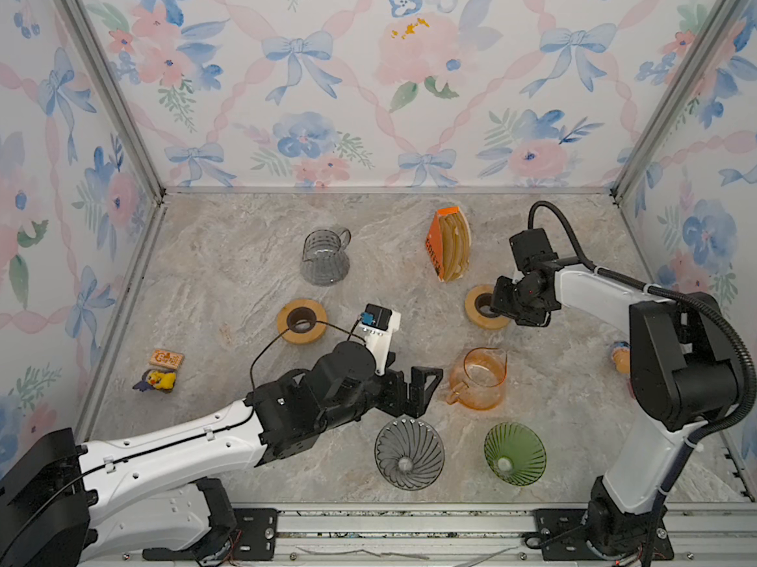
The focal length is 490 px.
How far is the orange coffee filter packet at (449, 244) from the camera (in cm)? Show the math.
Endpoints: (449, 206), (449, 283)
Physical span ≈ 17.0 cm
Span in the image = 283 - 206 = 77 px
Depth = focal length * physical span / span in the image = 490 * 17.0 / 77 = 108.2 cm
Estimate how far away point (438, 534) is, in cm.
77.2
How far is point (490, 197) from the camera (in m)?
1.240
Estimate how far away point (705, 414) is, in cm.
53.5
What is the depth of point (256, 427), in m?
0.544
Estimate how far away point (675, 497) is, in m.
0.799
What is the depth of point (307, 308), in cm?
99.8
